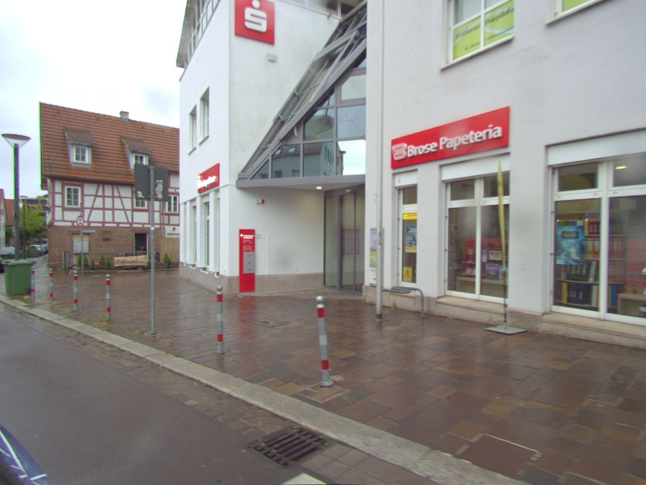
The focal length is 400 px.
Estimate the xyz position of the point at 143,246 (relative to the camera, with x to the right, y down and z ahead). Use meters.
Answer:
(-13.32, 0.29, 29.97)

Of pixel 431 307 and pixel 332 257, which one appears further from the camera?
pixel 332 257

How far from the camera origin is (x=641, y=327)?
548cm

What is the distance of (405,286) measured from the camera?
30.4 ft

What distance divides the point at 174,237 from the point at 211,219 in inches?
667

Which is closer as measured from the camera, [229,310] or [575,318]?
[575,318]

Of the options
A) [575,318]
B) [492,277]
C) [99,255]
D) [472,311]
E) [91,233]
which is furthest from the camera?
[99,255]

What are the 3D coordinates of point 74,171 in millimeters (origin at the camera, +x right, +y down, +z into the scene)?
(-15251, -4195, 24804)

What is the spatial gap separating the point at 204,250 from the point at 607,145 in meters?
12.6

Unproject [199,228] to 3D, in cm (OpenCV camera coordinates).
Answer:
(-461, -51, 1504)

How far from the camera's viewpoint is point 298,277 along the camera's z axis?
12.5 m

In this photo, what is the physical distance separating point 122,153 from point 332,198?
21.0 metres

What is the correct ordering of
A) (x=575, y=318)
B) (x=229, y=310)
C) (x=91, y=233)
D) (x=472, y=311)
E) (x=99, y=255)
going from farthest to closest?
1. (x=99, y=255)
2. (x=91, y=233)
3. (x=229, y=310)
4. (x=472, y=311)
5. (x=575, y=318)

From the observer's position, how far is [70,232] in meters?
24.7

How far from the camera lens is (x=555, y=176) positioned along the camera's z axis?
6.42 metres

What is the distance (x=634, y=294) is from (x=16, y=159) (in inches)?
671

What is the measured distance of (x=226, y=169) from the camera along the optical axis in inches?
460

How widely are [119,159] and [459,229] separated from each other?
2575cm

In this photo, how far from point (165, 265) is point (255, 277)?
13313mm

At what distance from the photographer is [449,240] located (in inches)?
323

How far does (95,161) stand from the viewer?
26299 mm

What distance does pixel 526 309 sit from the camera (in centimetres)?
659

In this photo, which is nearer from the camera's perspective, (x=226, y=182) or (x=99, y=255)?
(x=226, y=182)
